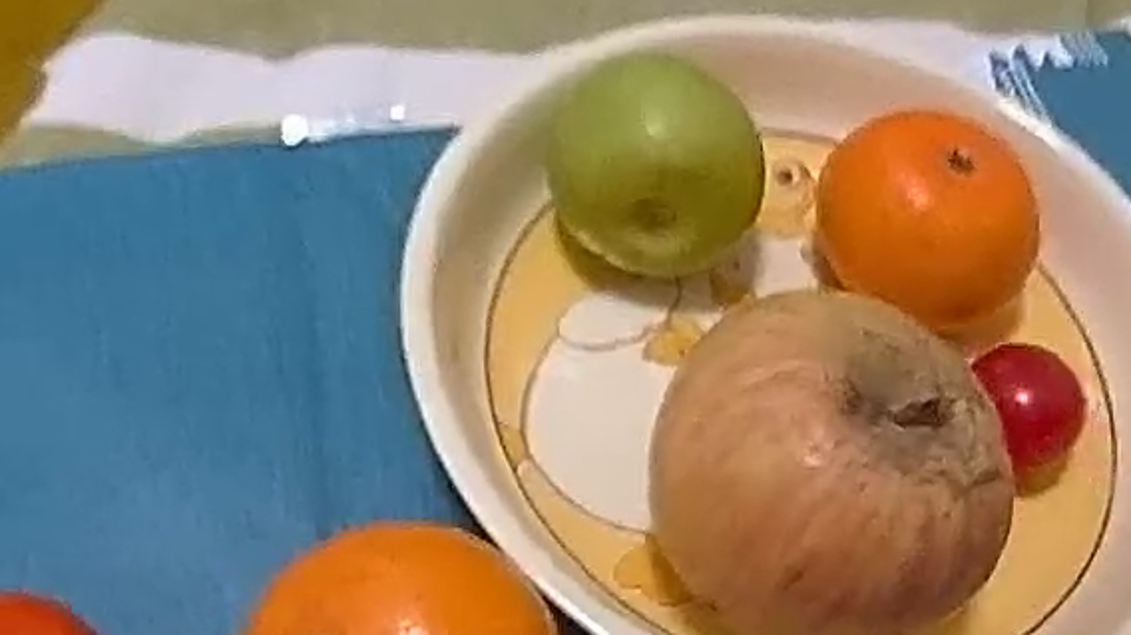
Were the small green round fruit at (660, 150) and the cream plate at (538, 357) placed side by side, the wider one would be the cream plate.
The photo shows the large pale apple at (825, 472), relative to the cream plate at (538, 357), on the right.
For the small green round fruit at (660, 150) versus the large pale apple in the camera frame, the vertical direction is up.
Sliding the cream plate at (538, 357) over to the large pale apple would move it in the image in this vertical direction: down.
